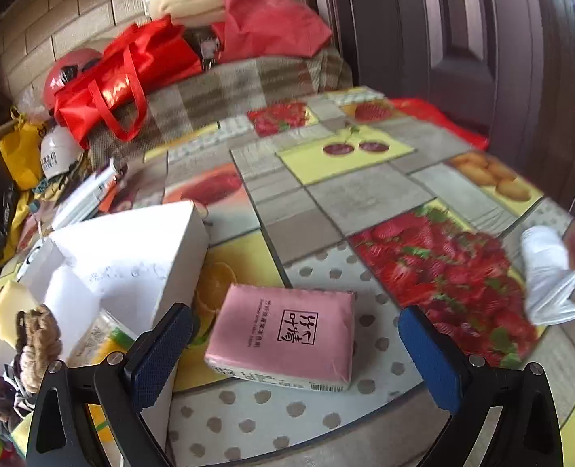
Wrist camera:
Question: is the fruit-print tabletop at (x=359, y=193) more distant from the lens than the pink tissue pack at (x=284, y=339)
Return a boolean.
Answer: True

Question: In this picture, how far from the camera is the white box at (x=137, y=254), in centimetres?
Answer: Around 21.1 cm.

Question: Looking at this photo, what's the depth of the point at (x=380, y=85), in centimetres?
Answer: Around 61.4 cm.

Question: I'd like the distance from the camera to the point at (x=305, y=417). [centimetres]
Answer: Around 10.1 cm.

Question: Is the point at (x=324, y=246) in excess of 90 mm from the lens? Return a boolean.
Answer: True

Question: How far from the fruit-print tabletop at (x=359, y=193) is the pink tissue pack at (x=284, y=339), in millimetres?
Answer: Around 162 mm.

